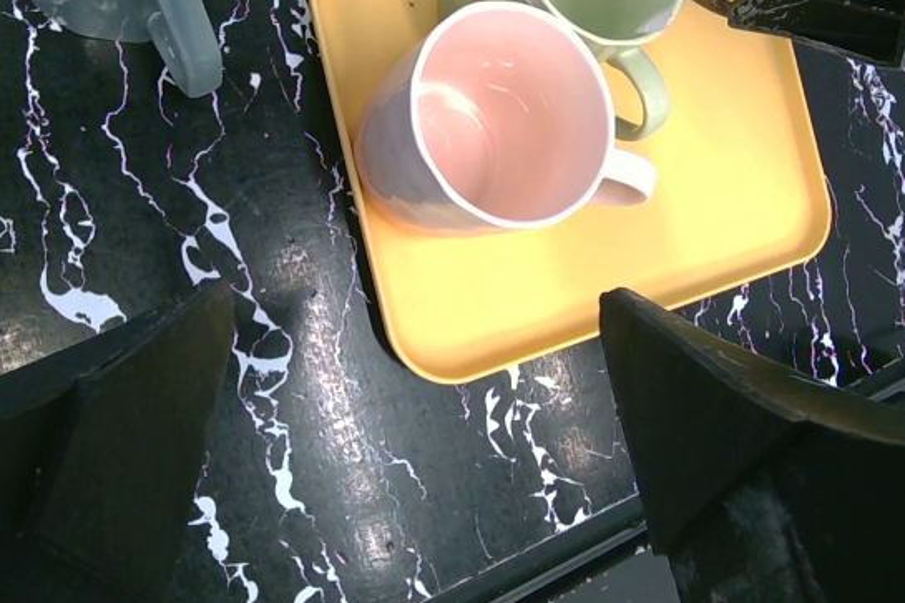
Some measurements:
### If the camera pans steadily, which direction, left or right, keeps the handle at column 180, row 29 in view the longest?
left

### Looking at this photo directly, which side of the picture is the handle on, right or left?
left

